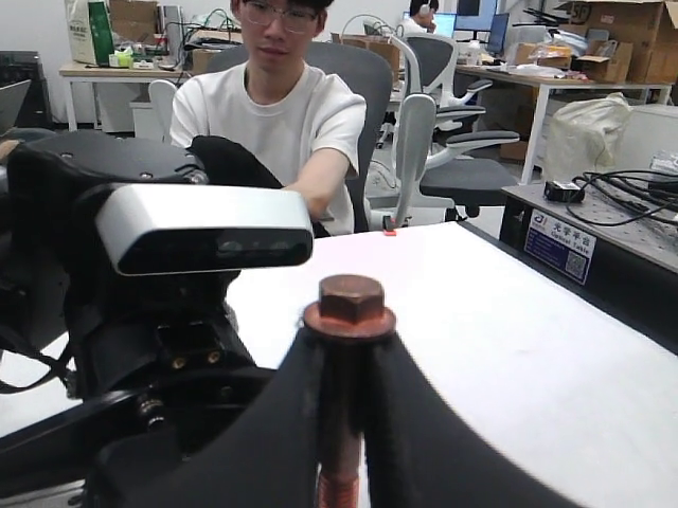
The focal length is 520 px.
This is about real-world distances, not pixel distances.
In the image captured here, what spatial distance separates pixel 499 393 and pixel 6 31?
3413 mm

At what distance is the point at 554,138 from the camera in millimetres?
2930

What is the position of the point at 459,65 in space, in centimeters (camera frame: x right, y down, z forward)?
(76.7, -111.0, 347.9)

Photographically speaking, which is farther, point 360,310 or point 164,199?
point 164,199

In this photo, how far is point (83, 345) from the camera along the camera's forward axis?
18.2 cm

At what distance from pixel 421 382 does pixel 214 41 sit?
7.553ft

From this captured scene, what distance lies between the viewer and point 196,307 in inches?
7.49

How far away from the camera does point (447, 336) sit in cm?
52.5

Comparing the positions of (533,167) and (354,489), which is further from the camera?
(533,167)

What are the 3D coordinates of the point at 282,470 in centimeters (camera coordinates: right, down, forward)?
(-0.8, 3.0, 6.6)

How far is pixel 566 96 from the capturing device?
10.183ft

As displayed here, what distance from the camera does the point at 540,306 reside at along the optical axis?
1.940 ft

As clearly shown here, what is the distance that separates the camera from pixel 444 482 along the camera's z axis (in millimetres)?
65

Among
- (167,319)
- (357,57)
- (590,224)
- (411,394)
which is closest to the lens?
(411,394)

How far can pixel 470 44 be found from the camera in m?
3.541

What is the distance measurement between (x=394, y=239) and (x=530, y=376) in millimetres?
319

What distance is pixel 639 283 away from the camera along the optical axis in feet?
1.998

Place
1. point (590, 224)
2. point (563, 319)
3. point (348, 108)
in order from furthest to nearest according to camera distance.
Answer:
point (348, 108) > point (590, 224) > point (563, 319)

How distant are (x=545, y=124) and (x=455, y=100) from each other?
557 millimetres

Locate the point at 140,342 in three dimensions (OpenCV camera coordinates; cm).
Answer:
(-6.8, 3.7, 17.3)

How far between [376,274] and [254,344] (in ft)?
0.666

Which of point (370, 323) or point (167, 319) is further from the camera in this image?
point (167, 319)

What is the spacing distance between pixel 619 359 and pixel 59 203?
0.502 meters
